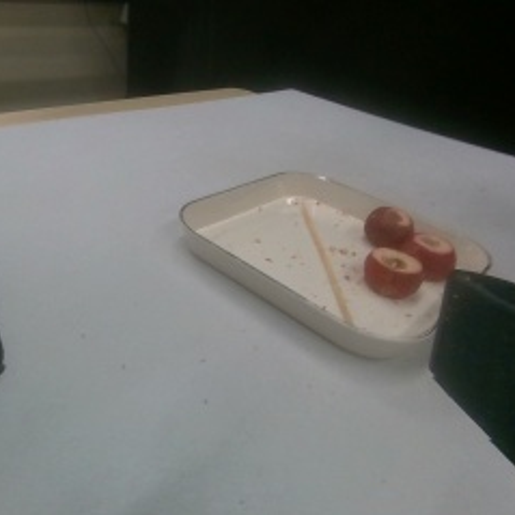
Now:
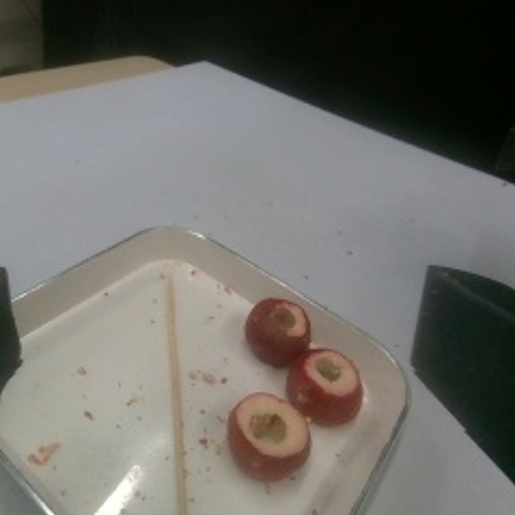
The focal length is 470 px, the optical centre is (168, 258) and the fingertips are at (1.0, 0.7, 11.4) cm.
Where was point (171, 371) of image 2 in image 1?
[316, 246]
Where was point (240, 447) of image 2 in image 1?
[375, 274]
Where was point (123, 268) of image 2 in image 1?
[267, 197]
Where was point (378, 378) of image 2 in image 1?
[465, 249]
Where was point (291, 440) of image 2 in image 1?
[411, 268]
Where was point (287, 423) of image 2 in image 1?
[406, 262]
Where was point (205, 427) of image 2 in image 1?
[347, 272]
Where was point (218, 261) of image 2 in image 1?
[337, 194]
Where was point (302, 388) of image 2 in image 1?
[412, 252]
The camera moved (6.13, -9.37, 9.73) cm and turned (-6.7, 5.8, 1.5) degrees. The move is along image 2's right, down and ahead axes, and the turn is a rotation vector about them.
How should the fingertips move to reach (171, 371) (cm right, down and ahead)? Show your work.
Match in image 1: (316, 246)
Lens distortion: small
With the camera's turn undone = (316, 246) rotated by (6.7, -5.8, -1.5) degrees = (265, 188)
Disparity in y = 188 − 371 = -183 px
Pixels from centre = 188 − 258 = -70 px
Depth = (focal length × move down − pixels from centre × move ahead) ÷ disparity = (470 × (-9.37) − (-70) × 9.73) ÷ (-183) = (-4403.9 − (-681.1)) ÷ (-183) = -3722.8 ÷ (-183) = 20.3 cm
Right of the camera = (x − centre x) × depth ÷ focal length = (171 − 168) × 20.3 ÷ 470 = 0.1 cm
Down from the camera = (y − centre y) × depth ÷ focal length = (371 − 258) × 20.3 ÷ 470 = 4.9 cm
Offset = (right, down, depth) − fingertips = (0.1, 4.9, 20.3) − (1.0, 0.7, 11.4) = (-0.9, 4.2, 8.9) cm
Between the fingers? no
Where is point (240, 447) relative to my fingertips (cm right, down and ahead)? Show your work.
Match in image 1: (375, 274)
Lens distortion: small
With the camera's turn undone = (375, 274) rotated by (6.7, -5.8, -1.5) degrees = (321, 215)
Disparity in y = 215 − 447 = -232 px
Pixels from centre = 215 − 258 = -43 px
Depth = (focal length × move down − pixels from centre × move ahead) ÷ disparity = (470 × (-9.37) − (-43) × 9.73) ÷ (-232) = (-4403.9 − (-418.39)) ÷ (-232) = -3985.51 ÷ (-232) = 17.2 cm
Right of the camera = (x − centre x) × depth ÷ focal length = (240 − 168) × 17.2 ÷ 470 = 2.6 cm
Down from the camera = (y − centre y) × depth ÷ focal length = (447 − 258) × 17.2 ÷ 470 = 6.9 cm
Offset = (right, down, depth) − fingertips = (2.6, 6.9, 17.2) − (1.0, 0.7, 11.4) = (1.6, 6.2, 5.8) cm
Between the fingers? no
